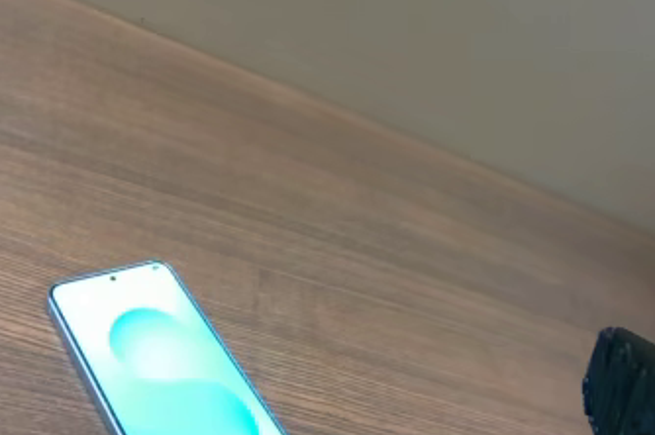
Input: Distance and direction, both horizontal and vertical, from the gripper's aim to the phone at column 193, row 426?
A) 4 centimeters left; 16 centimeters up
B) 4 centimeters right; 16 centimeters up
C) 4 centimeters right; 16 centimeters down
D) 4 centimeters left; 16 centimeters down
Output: D) 4 centimeters left; 16 centimeters down
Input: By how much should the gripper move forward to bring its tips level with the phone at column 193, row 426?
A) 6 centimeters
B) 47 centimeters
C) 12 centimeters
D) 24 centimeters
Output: C) 12 centimeters
